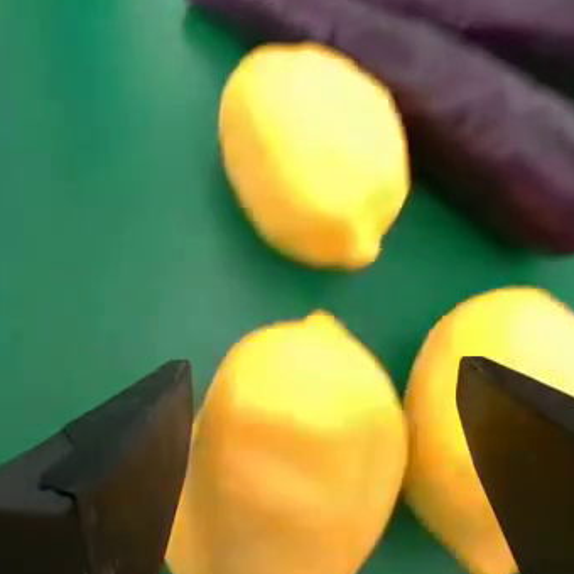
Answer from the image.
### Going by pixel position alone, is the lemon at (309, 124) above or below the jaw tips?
Above.

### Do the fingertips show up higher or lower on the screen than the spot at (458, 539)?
Higher.

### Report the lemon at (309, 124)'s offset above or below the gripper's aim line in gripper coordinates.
Up 1.9 in.

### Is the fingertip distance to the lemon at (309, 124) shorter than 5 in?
Yes.

